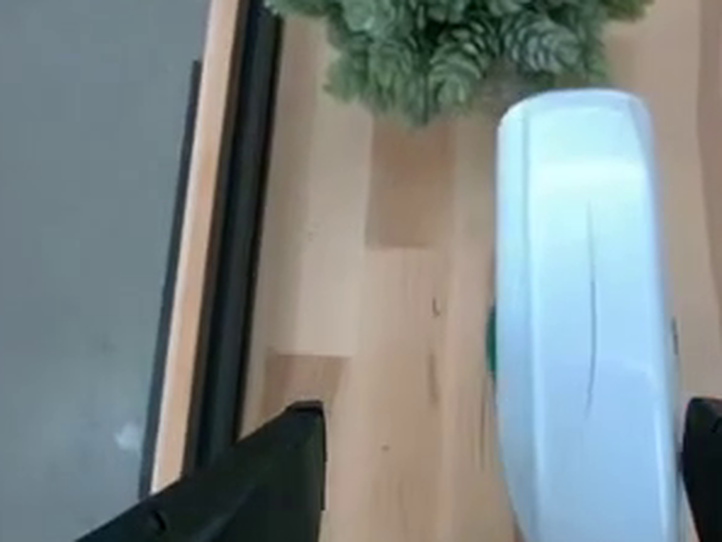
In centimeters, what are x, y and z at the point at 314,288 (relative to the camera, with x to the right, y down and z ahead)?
(-2.2, 0.9, 40.1)

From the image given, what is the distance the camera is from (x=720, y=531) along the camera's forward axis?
0.09m

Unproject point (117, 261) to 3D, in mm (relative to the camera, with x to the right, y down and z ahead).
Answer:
(-448, -17, 1515)

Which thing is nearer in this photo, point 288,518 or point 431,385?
point 288,518

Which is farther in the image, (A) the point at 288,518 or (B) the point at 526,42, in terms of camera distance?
(B) the point at 526,42

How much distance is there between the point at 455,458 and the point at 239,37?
24.8 cm

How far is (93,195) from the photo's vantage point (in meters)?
1.56

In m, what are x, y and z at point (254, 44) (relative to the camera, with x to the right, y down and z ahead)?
(-0.056, -0.121, 0.433)

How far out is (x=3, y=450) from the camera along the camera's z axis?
1474 millimetres

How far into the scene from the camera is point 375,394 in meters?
0.38

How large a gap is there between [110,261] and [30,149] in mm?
306

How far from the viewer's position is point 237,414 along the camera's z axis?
0.39 m

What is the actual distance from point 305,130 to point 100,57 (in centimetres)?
135.7

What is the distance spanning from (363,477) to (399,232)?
4.80 inches

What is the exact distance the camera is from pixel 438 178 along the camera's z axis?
401mm

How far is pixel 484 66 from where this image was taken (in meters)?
0.30

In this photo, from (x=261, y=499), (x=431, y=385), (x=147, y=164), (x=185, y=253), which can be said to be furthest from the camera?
(x=147, y=164)

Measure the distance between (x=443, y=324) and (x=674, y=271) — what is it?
0.11 metres

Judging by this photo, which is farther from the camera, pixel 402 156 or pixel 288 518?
pixel 402 156

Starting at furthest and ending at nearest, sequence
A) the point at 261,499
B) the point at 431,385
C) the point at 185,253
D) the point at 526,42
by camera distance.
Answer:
the point at 185,253 > the point at 431,385 > the point at 526,42 > the point at 261,499

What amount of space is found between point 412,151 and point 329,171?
0.04 metres

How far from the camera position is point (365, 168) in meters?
0.41

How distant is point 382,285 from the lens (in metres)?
0.39
